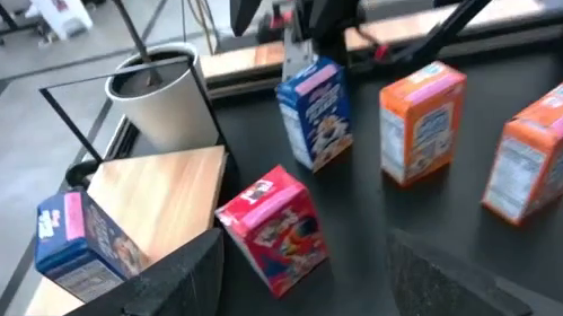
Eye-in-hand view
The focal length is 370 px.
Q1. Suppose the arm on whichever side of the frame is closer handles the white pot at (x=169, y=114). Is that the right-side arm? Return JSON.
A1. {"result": "no"}

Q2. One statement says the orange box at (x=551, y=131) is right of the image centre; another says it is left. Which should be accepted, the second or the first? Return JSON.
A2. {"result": "the first"}

